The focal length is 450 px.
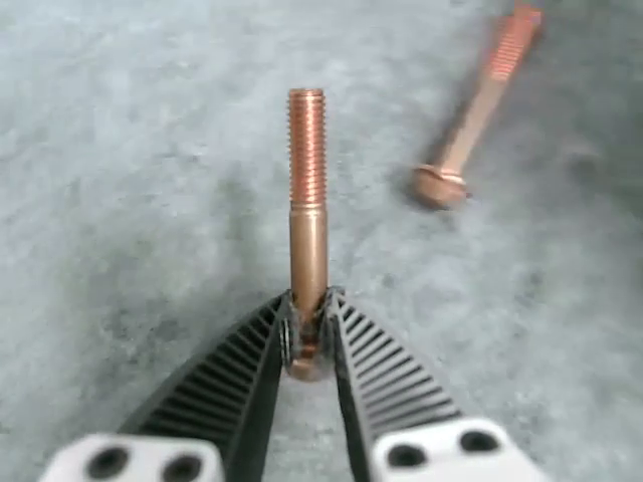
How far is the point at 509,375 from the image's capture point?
15.1 centimetres

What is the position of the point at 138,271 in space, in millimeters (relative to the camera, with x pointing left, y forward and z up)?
(78, 193, -13)

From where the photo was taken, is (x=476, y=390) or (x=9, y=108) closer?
(x=476, y=390)

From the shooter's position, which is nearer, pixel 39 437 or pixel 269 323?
pixel 269 323

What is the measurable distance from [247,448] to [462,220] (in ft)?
0.358

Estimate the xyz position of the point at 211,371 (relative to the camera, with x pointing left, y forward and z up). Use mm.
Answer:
(24, 99, -28)

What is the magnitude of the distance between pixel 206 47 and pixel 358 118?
7.6cm

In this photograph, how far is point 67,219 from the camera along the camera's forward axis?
20.6 cm

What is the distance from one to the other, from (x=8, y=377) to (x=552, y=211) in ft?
0.780

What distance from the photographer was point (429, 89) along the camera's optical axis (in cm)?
16.8

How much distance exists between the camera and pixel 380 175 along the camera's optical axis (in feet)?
0.557

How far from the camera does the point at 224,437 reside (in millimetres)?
81

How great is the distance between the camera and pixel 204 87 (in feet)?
0.636

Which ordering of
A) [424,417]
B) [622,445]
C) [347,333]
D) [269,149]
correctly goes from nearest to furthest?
[424,417] → [347,333] → [622,445] → [269,149]

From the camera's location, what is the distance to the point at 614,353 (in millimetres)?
144

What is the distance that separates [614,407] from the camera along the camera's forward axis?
14.2 cm

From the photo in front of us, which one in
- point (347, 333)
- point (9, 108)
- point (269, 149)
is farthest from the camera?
point (9, 108)

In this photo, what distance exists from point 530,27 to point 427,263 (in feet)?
0.297

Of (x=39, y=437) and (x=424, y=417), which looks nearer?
(x=424, y=417)

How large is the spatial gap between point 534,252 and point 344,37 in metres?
0.108

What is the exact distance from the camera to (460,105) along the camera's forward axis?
0.164 m

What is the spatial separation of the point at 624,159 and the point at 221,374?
142 mm

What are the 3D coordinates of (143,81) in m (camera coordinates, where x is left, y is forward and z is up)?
(0.080, 0.203, 0.071)
